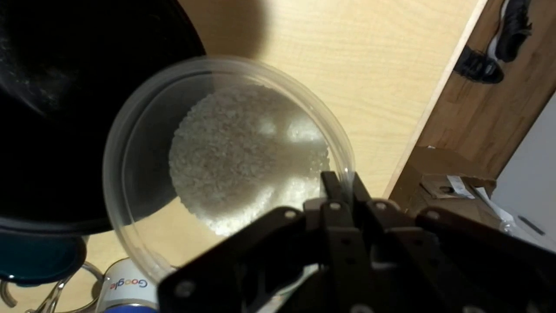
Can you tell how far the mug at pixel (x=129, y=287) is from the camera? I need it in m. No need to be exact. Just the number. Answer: 0.44
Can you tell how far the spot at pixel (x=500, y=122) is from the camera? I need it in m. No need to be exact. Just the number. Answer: 1.82
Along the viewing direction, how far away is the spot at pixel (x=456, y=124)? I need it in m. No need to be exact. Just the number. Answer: 1.74
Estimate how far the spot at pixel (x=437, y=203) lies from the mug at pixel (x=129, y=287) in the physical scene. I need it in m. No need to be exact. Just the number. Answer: 1.43
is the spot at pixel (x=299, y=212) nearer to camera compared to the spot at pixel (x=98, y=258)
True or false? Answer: true
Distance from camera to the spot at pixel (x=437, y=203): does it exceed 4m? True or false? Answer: false
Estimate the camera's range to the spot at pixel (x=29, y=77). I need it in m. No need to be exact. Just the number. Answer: 0.33
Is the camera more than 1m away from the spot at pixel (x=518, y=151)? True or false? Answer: true
